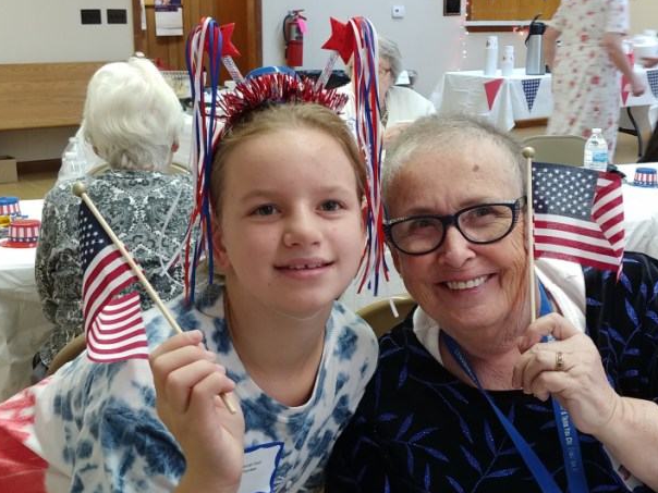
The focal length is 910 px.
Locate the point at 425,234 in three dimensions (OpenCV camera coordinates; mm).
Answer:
(126, -16, 1183)

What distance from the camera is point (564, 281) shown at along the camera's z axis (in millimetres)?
1270

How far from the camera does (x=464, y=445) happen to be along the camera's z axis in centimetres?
117

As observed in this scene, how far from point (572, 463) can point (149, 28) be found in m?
9.26

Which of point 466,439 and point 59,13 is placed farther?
point 59,13

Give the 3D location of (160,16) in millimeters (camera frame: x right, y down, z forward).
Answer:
(-1807, -2468, 9790)

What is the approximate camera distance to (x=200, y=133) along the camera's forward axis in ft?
3.67

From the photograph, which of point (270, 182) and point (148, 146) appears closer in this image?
point (270, 182)

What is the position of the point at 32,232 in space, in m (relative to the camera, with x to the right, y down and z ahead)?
(-0.91, -0.04, 2.78)

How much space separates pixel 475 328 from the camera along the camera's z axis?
1171mm

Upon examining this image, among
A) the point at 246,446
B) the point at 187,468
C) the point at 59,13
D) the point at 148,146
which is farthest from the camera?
the point at 59,13

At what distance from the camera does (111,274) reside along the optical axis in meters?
1.15

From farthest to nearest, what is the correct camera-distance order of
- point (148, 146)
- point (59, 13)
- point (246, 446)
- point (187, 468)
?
point (59, 13), point (148, 146), point (246, 446), point (187, 468)

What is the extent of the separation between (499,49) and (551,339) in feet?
34.3

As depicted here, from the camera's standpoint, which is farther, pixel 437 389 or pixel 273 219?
pixel 437 389

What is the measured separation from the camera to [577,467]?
114 centimetres

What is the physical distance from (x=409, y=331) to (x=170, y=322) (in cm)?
40

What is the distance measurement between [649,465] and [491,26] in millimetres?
10253

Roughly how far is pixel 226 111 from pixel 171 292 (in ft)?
3.82

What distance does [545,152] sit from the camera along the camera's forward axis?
12.4ft

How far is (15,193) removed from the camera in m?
7.27

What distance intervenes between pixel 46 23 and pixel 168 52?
6.44ft

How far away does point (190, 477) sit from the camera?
0.90 metres
